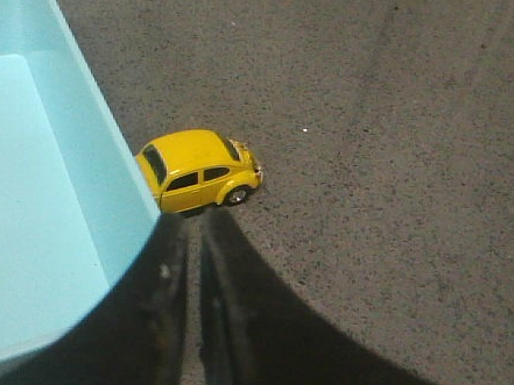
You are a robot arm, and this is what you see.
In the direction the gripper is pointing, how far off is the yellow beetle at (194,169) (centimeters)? Still 21.2 cm.
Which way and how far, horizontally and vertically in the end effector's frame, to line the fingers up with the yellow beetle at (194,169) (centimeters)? Move the gripper 0.4 cm right and 7.7 cm down.
